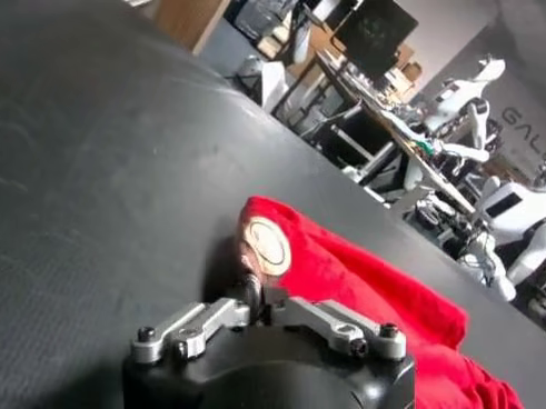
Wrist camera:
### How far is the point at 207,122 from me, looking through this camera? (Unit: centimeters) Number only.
38

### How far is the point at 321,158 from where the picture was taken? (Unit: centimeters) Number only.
59

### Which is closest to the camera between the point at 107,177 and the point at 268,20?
point at 107,177

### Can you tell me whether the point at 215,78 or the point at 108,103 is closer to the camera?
point at 108,103

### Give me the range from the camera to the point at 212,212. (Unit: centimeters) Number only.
27

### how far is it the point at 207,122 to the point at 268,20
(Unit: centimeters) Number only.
553

